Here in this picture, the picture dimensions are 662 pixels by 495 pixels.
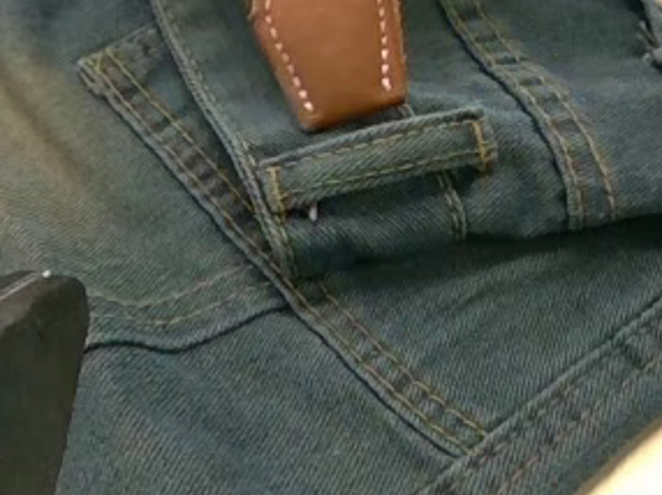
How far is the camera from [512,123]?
0.214m

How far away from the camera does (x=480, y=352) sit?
0.635 ft

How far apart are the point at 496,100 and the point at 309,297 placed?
0.226 feet

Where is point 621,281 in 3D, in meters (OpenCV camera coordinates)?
(0.065, 0.008, 0.205)

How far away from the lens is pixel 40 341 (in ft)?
0.276

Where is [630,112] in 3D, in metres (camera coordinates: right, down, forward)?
(0.073, -0.033, 0.220)

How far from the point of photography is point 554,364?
0.632 ft

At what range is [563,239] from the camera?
8.29 inches

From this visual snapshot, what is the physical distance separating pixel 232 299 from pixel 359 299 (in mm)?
28

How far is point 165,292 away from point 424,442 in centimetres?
6.4

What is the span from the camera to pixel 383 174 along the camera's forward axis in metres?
0.204

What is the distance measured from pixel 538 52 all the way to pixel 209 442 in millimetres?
133

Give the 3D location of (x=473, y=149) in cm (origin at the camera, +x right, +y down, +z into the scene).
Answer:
(3.2, -2.2, 20.6)

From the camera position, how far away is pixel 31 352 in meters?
0.081

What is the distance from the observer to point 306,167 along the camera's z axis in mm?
203

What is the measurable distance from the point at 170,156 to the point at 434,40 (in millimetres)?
76

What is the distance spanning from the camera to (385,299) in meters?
0.201

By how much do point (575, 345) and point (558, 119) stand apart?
0.057m
